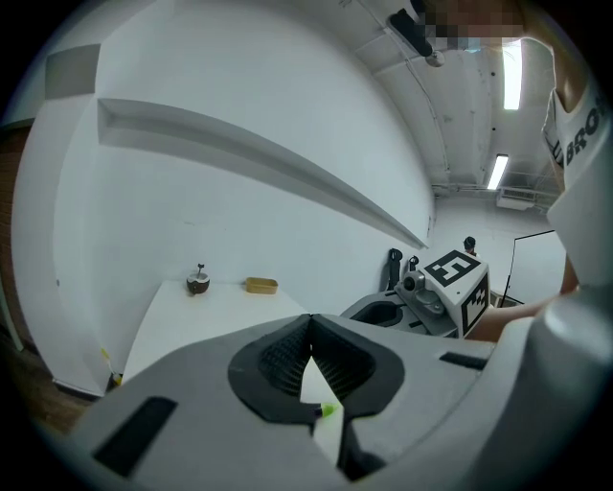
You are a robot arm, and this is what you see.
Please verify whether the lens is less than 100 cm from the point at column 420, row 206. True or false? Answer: false
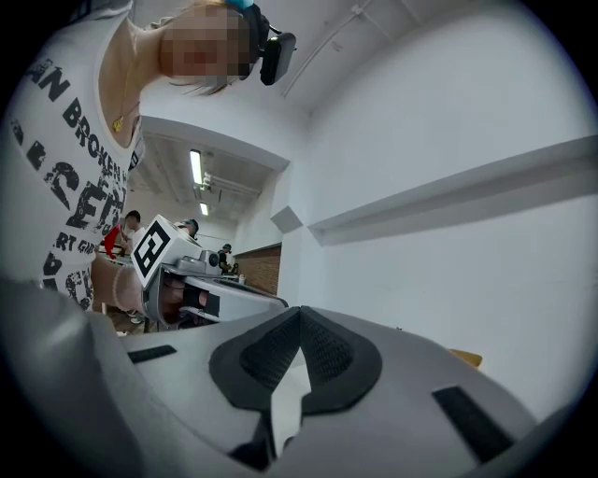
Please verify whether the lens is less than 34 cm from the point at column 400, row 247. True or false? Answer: false
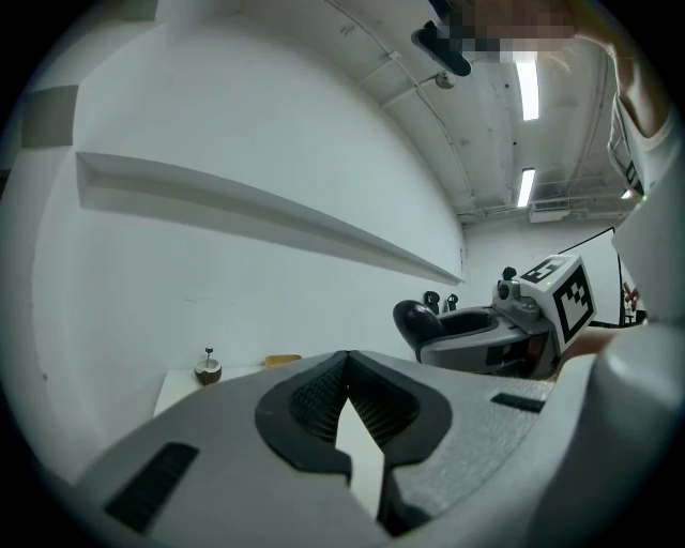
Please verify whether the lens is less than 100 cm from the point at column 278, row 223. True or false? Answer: true
